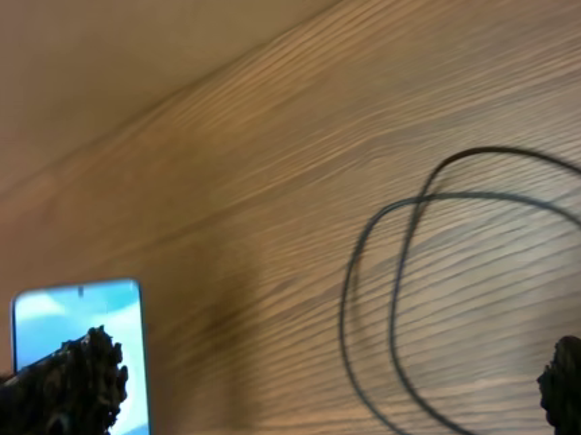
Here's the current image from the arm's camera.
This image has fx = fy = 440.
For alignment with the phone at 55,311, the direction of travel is left.
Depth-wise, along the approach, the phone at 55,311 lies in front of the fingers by 15.2 cm.
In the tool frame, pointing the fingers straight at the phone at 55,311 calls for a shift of 18.6 cm left and 11.3 cm down.
